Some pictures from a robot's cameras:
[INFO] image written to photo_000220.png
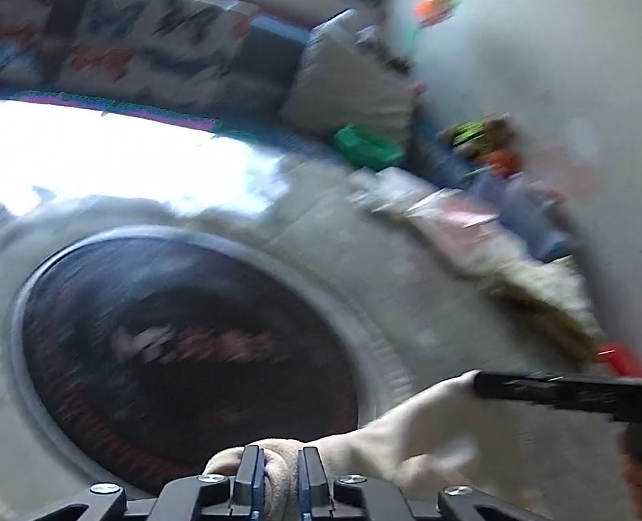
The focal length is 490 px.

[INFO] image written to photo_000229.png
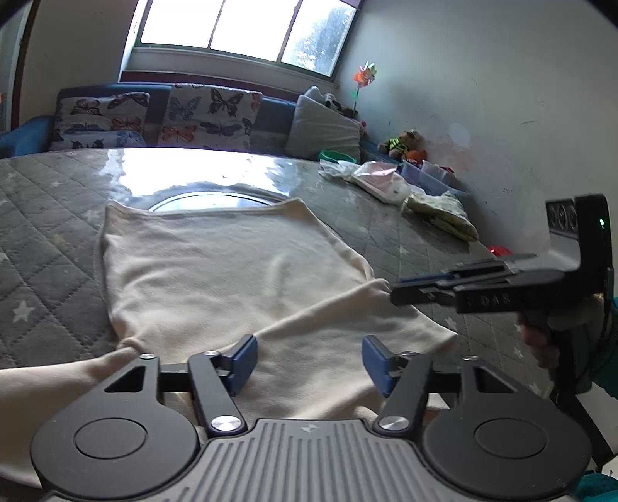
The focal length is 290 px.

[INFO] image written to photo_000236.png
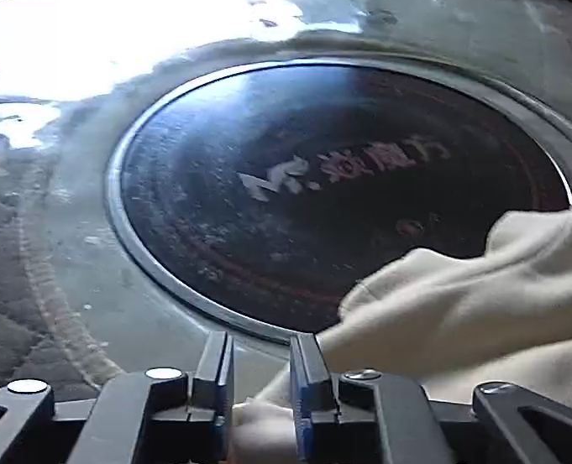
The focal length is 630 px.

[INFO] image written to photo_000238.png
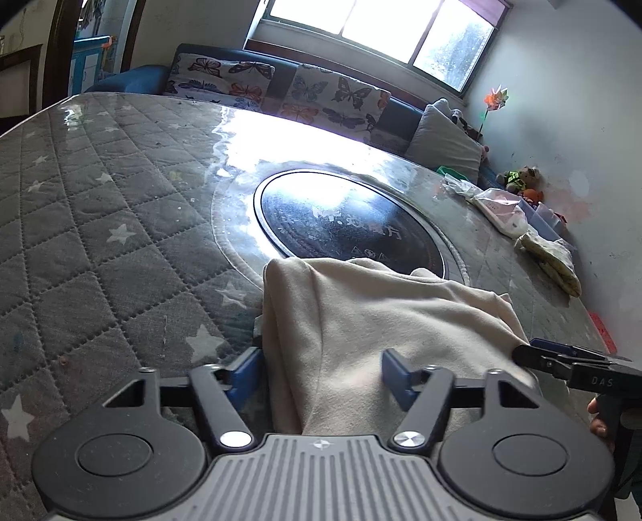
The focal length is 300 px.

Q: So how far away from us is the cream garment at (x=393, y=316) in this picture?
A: 8 inches
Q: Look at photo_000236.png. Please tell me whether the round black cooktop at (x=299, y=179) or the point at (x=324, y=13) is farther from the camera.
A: the point at (x=324, y=13)
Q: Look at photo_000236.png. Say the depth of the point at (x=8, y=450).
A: 3 inches
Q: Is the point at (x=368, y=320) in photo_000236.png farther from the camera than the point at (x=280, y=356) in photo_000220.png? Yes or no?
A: no
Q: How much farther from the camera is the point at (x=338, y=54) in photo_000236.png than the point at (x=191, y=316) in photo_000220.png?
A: 4 inches
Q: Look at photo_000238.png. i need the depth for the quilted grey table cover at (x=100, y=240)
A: 7 inches
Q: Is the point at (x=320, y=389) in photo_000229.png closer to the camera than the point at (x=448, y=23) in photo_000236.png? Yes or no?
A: yes
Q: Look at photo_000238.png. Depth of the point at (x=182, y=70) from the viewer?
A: 50 inches
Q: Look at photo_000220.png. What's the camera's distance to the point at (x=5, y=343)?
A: 9 inches
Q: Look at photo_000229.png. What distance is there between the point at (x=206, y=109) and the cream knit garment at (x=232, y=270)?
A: 67 inches
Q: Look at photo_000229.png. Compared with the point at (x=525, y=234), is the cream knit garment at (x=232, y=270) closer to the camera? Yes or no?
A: yes
